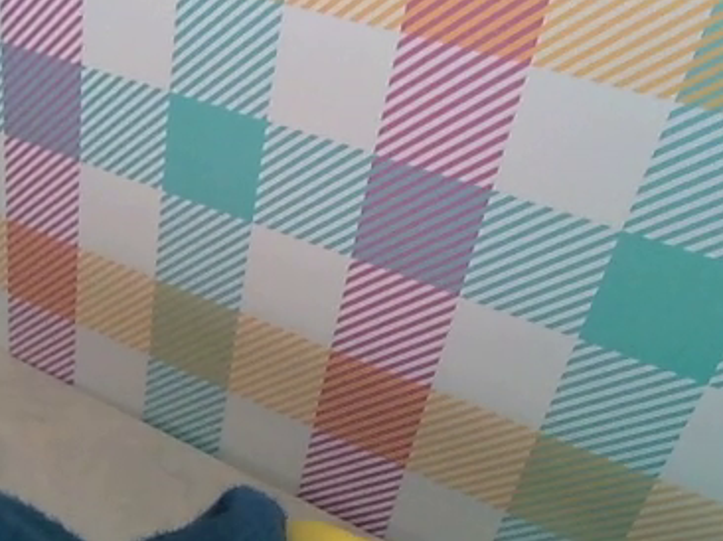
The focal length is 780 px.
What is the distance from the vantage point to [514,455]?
24.73 inches

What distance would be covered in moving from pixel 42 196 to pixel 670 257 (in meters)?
0.527

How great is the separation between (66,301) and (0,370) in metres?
0.120

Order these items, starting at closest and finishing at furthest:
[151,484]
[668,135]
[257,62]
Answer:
[668,135], [257,62], [151,484]

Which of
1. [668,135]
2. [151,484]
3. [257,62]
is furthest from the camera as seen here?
[151,484]

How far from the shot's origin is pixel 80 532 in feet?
2.061

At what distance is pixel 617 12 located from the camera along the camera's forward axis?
0.479 meters

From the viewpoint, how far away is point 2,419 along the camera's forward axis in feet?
2.351

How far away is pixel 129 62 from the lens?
1.989 ft

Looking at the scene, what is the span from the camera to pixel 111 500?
66.5 cm

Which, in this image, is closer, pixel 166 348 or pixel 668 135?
pixel 668 135

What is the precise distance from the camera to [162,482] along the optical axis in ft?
2.285

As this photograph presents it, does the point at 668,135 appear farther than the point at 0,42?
No

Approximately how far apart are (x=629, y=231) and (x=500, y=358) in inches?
5.28

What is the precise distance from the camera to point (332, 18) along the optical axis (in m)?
0.537

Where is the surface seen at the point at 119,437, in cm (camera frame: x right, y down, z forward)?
(-23.5, 16.3, 73.3)

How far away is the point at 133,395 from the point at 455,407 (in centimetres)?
32.7

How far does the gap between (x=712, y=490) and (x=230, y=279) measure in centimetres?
39.8

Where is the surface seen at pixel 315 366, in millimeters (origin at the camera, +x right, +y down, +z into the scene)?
(-40, 82, 662)

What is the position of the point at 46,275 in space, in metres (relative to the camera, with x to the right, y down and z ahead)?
(-0.310, 0.005, 0.735)

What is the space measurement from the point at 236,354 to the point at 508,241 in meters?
0.267

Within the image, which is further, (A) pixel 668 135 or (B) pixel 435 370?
(B) pixel 435 370

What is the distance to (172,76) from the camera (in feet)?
1.960
